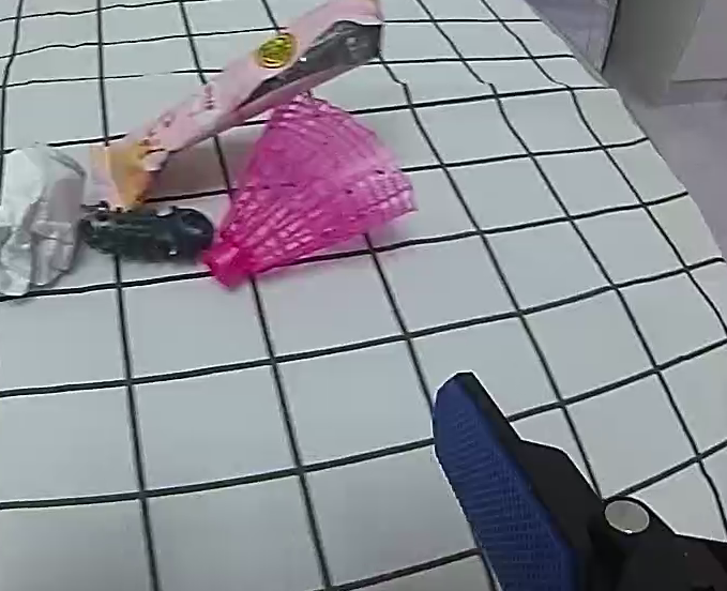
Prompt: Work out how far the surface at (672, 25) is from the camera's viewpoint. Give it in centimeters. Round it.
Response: Somewhere near 152 centimeters.

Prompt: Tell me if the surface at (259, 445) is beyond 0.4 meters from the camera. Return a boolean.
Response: false

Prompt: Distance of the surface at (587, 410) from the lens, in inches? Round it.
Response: 9 inches, roughly.

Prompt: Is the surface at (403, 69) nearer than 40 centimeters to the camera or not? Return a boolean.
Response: true

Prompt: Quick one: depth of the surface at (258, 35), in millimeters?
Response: The camera is 318 millimeters from the surface at (258, 35).

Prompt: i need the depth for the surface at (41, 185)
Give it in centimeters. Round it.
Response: It's roughly 19 centimeters from the lens.

